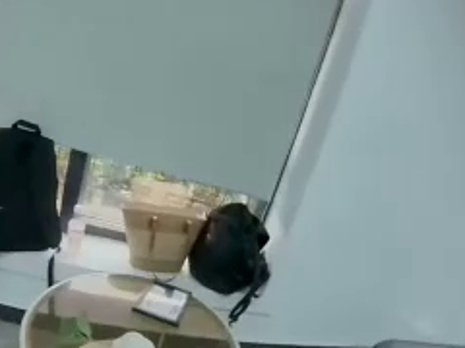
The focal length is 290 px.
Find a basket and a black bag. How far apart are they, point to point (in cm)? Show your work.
Basket: at (159, 234), depth ≈ 123.9 cm
Black bag: at (14, 211), depth ≈ 101.1 cm
Difference across the image ≈ 55.7 cm
Depth difference = 123.9 - 101.1 = 22.8 cm
Straight-line distance = √(difference across the image² + depth difference²) = √(55.7² + 22.8²) = 60.2 cm
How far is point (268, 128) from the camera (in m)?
1.39
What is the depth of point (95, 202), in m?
1.41
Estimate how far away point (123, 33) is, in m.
1.10
